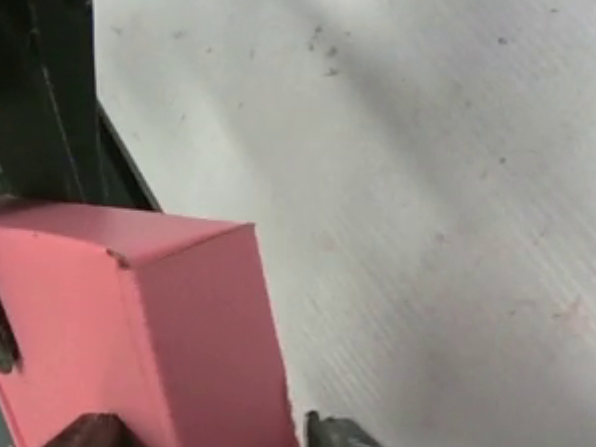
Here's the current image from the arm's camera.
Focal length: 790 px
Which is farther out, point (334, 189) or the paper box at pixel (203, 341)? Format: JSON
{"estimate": "point (334, 189)"}
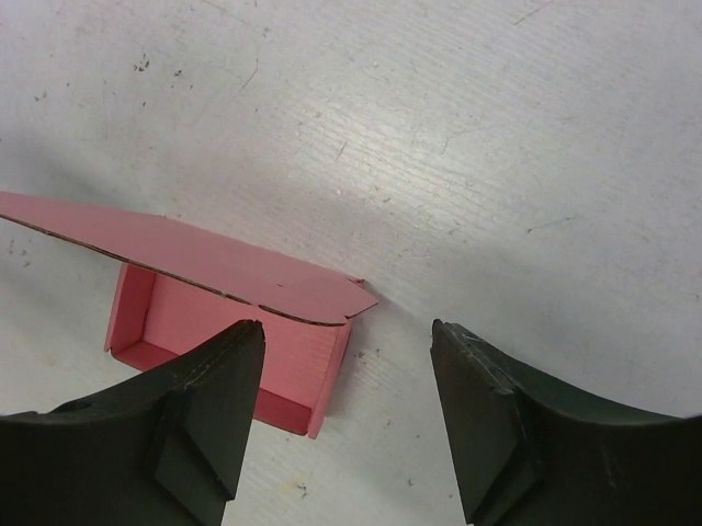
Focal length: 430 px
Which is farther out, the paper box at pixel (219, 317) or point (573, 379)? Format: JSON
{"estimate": "paper box at pixel (219, 317)"}
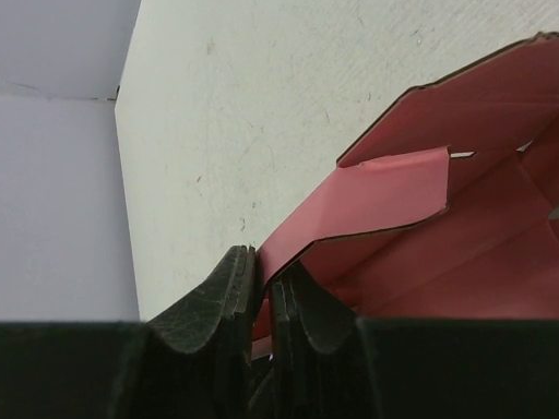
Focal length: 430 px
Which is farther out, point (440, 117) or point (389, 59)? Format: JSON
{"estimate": "point (389, 59)"}
